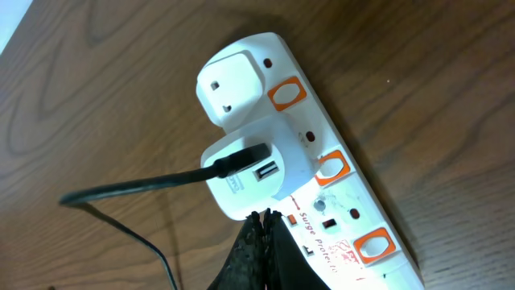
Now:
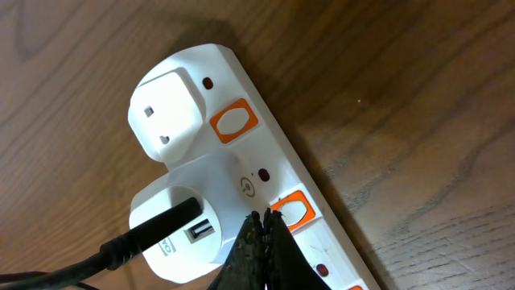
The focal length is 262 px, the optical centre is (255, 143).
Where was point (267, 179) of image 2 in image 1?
[313, 140]
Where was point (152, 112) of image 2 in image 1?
[217, 86]
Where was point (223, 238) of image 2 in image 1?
[285, 177]
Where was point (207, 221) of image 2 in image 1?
[273, 162]
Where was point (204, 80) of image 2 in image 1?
[265, 60]
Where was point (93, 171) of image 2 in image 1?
[147, 143]
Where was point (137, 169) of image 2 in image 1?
[188, 141]
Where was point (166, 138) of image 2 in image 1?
[228, 107]
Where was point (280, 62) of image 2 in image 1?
[324, 50]
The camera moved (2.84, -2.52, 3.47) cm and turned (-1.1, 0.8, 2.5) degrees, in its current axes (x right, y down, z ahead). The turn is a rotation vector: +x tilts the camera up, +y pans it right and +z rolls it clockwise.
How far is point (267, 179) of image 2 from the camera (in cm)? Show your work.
In image 1: (313, 140)
Lens distortion: small
Corrected for the turn = (313, 140) rotated by (1.1, -0.8, -2.5) degrees = (309, 133)
Parallax in y = 133 − 179 = -46 px
Pixels from centre = 133 − 143 = -10 px
Depth = (focal length × move down − pixels from centre × move ahead) ÷ parallax = (262 × (-2.52) − (-10) × 3.47) ÷ (-46) = (-660.24 − (-34.7)) ÷ (-46) = -625.54 ÷ (-46) = 13.6 cm
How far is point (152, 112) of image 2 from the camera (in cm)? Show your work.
In image 1: (217, 86)
Lens distortion: small
Corrected for the turn = (217, 86) rotated by (1.1, -0.8, -2.5) degrees = (211, 82)
Parallax in x = 211 − 152 = 59 px
Pixels from centre = 211 − 255 = -44 px
Depth = (focal length × move right − pixels from centre × move ahead) ÷ parallax = (262 × 2.84 − (-44) × 3.47) ÷ 59 = (744.08 − (-152.68)) ÷ 59 = 896.76 ÷ 59 = 15.2 cm
